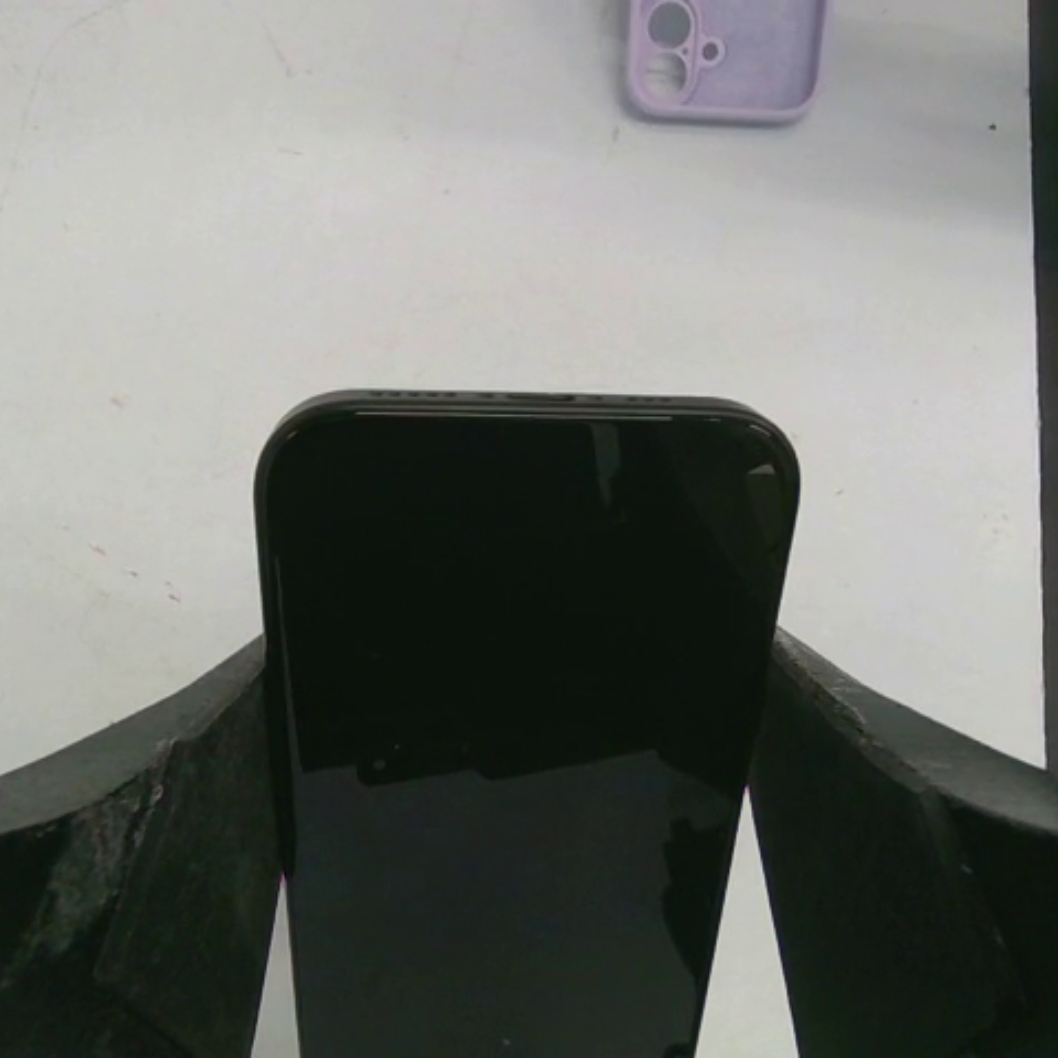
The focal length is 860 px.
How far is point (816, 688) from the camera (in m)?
0.114
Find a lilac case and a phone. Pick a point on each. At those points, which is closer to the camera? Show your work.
Lilac case: pixel (710, 60), depth ≈ 34.4 cm
Phone: pixel (523, 585), depth ≈ 11.8 cm
Comparison: 11.8 < 34.4
Answer: phone
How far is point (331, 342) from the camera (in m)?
0.310
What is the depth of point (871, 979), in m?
0.089
